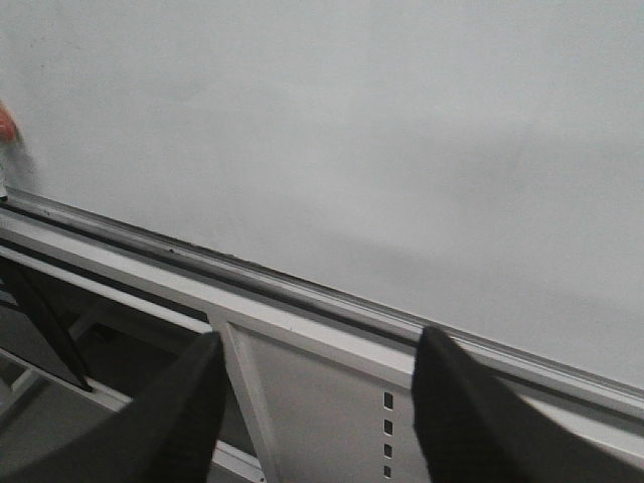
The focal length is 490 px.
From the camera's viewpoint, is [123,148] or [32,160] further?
[32,160]

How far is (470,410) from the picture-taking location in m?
0.08

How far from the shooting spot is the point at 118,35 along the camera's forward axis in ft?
0.81

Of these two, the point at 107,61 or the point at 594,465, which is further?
the point at 107,61

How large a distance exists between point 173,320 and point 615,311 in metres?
0.34

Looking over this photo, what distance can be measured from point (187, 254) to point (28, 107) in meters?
0.14

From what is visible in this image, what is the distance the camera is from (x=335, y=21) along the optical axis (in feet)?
0.63

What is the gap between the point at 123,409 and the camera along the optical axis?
0.262 feet

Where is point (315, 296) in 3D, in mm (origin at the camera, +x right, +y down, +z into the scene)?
(-7, 41, 310)

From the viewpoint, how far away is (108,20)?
24.3 centimetres

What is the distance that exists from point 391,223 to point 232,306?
169 millimetres

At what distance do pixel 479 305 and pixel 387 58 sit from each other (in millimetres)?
134

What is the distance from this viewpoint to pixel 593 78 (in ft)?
0.54

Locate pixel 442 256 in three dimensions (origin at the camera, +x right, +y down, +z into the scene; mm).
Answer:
(57, 12, 243)

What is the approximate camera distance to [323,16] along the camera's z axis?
0.19 metres

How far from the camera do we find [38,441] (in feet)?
3.69

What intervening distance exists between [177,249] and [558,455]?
312 millimetres

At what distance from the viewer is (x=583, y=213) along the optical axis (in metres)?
0.20

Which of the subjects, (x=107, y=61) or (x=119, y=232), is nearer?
(x=107, y=61)

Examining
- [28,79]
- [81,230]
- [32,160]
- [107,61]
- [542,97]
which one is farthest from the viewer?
[81,230]

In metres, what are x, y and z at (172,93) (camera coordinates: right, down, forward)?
(-0.079, -0.071, 0.254)

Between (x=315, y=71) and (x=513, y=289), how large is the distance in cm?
13.7

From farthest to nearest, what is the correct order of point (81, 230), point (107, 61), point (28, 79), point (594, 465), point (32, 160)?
point (81, 230) → point (32, 160) → point (28, 79) → point (107, 61) → point (594, 465)
